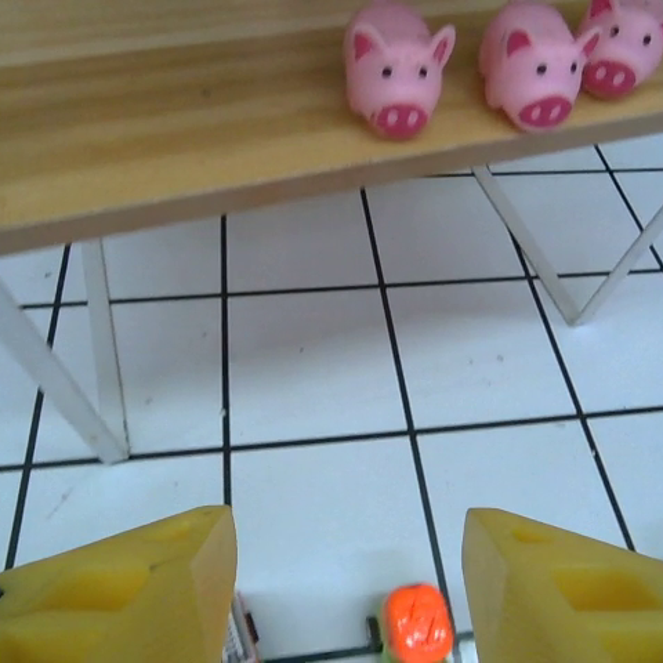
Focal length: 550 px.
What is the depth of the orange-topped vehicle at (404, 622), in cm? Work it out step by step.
Real size ≈ 3.0 cm
Edge pixels: (377, 622), (450, 622)
Size in the image = 450 − 377 = 73 px
Depth = focal length × real size ÷ size in the image = 550 × 3.0 ÷ 73 = 22.6 cm
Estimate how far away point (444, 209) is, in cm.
39.3
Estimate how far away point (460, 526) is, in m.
0.274
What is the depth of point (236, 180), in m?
0.166
